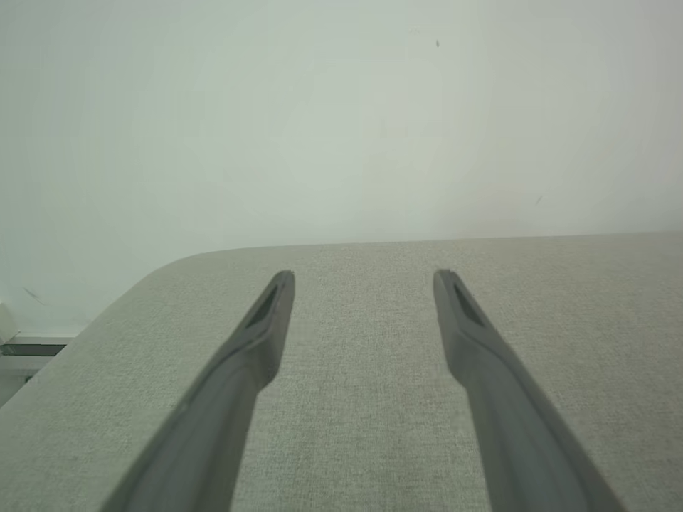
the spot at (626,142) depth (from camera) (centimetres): 55
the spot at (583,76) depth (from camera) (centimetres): 52
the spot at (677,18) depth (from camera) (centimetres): 47
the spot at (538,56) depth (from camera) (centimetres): 52
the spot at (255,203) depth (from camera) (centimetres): 66
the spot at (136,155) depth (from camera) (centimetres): 64
